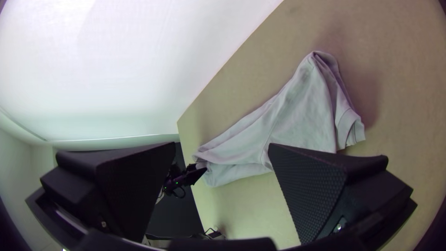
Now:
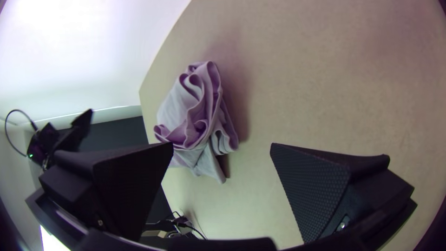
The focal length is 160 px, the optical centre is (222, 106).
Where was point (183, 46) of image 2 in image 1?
[227, 91]
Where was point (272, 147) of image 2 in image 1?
on the gripper
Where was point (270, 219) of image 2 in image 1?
hidden
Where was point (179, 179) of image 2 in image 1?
[217, 198]
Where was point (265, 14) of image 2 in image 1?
[290, 78]
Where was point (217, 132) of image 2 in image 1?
moved
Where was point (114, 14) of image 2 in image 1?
[166, 61]
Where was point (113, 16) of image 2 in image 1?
[165, 63]
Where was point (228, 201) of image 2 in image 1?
[263, 209]
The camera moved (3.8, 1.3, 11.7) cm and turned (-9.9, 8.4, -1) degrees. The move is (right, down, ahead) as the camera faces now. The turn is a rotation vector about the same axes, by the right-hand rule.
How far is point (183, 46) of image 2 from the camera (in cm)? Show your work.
Match in image 1: (227, 91)
Lens distortion: too large to triangulate
Estimated depth ≈ 33.8 cm
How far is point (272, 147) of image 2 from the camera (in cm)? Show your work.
Match in image 1: it moves with the camera, so can't triangulate
Estimated depth ≈ 10.3 cm
